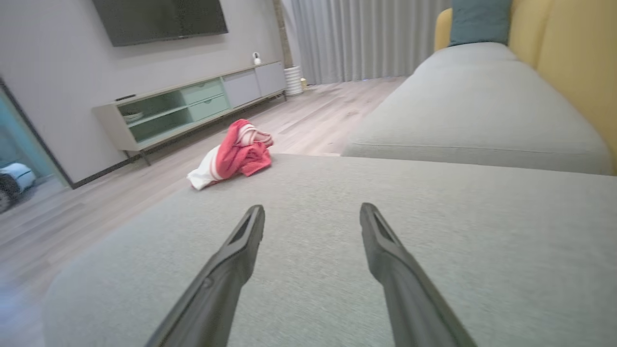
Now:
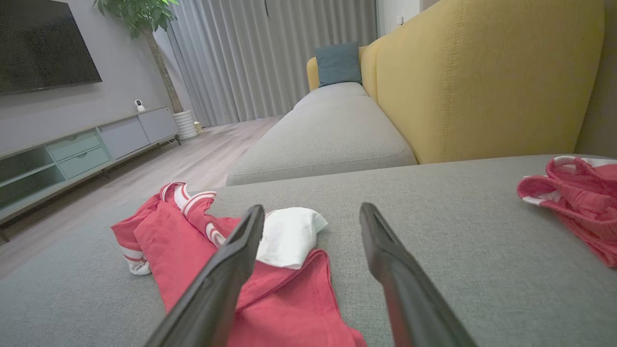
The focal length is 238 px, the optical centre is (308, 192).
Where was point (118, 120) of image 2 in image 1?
[238, 71]
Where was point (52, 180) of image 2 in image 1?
[184, 121]
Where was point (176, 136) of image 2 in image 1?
[283, 91]
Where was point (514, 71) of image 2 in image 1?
out of view
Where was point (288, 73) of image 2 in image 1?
[409, 28]
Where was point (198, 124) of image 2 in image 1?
[304, 81]
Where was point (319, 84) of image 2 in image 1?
[448, 42]
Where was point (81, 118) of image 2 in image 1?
[209, 67]
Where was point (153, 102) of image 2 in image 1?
[268, 55]
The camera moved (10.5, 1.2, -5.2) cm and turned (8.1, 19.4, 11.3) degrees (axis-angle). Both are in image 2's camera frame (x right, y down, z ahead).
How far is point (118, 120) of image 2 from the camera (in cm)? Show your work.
Match in image 1: (238, 71)
Lens distortion: small
Without the rotation = (238, 71) rotated by (-8.1, -19.4, -11.3) degrees = (121, 118)
Shift in x = 121 - 118 = 3 px, too small to triangulate
Estimated depth ≈ 220.8 cm
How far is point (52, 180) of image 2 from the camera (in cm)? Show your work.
Match in image 1: (184, 121)
Lens distortion: too large to triangulate
Estimated depth ≈ 177.1 cm
